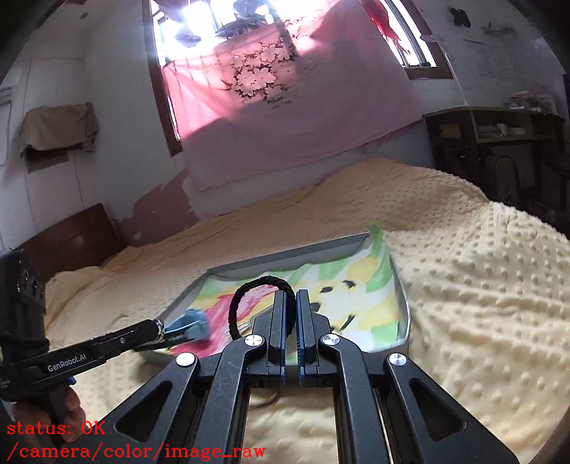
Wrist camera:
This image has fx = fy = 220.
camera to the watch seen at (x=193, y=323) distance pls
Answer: ~239 millimetres.
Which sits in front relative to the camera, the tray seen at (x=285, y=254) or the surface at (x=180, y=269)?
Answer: The tray seen at (x=285, y=254).
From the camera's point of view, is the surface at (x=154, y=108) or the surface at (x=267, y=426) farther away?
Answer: The surface at (x=154, y=108).
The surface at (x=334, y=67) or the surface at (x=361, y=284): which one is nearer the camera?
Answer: The surface at (x=361, y=284).
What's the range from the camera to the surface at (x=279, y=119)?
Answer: ~995 millimetres.
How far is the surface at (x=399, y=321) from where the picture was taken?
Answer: ~173 millimetres.
